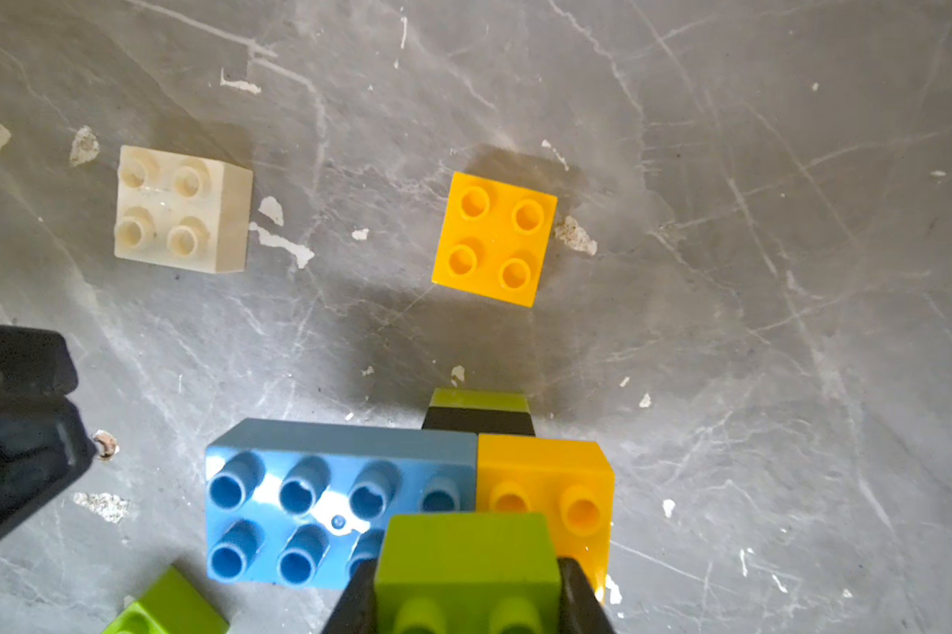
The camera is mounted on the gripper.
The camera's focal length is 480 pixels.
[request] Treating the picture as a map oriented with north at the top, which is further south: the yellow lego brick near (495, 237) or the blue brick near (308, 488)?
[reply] The blue brick
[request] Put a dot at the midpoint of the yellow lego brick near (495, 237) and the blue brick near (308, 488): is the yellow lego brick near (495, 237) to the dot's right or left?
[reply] Right
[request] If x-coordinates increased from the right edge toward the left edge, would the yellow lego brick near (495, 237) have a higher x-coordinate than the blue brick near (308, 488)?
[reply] No
